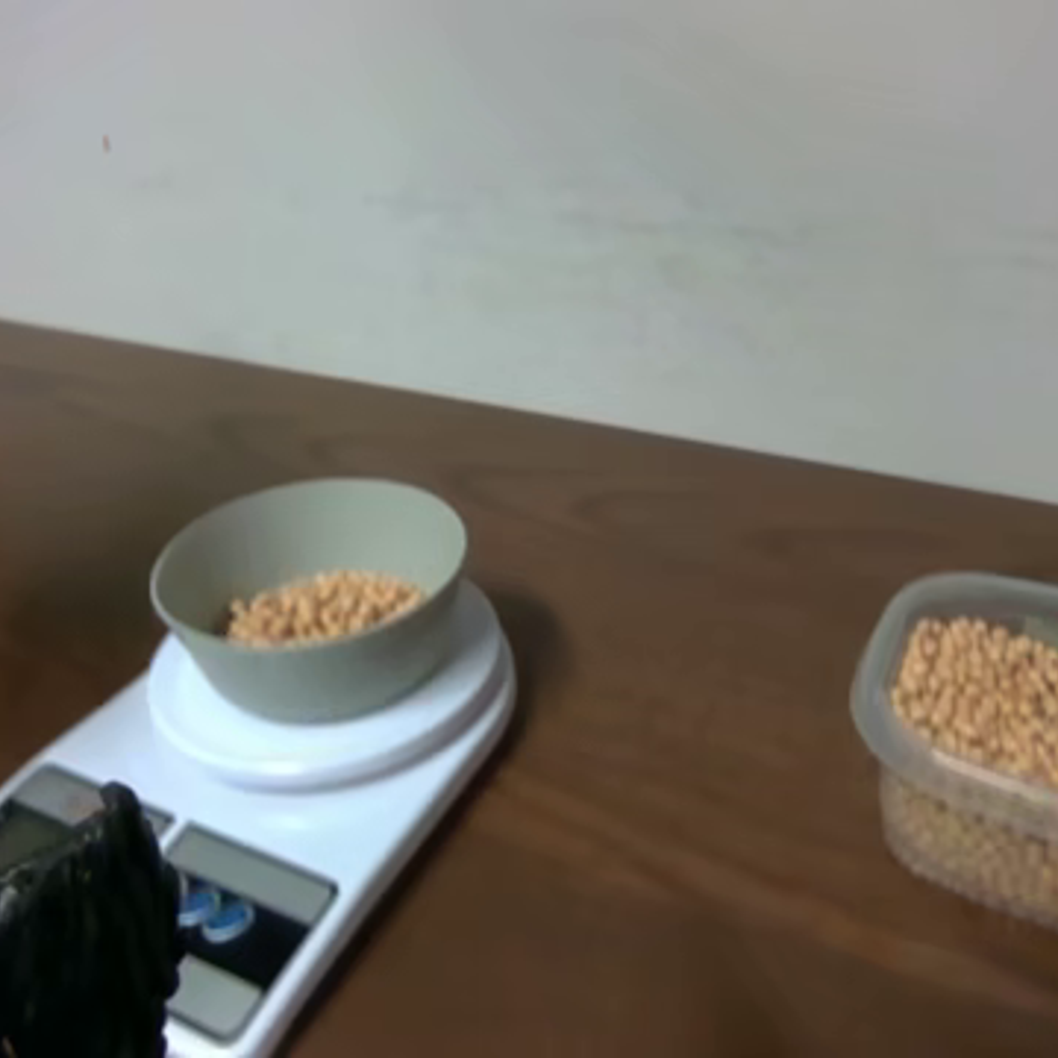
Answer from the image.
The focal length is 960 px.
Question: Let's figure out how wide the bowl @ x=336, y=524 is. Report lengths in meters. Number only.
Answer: 0.11

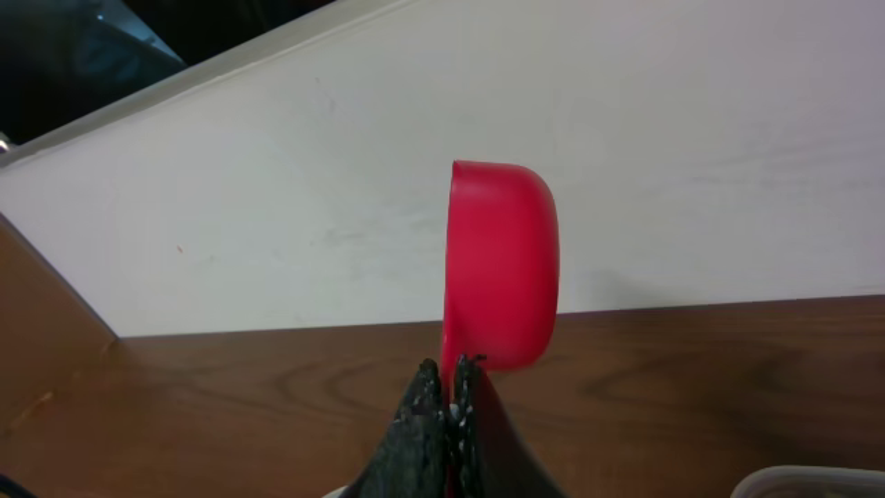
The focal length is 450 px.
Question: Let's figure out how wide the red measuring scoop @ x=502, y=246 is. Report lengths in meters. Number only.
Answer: 0.03

